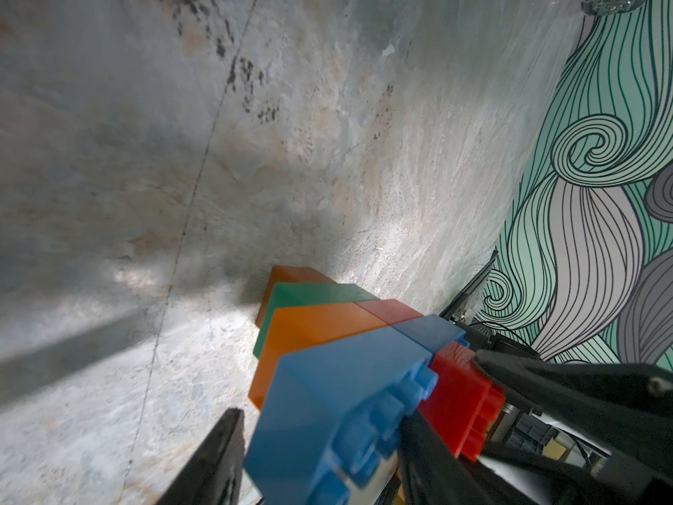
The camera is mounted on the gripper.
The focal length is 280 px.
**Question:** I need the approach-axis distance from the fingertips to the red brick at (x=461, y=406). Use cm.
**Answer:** 0.5cm.

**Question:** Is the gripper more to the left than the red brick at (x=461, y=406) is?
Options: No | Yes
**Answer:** Yes

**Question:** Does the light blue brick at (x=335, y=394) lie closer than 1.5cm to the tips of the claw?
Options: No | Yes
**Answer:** No

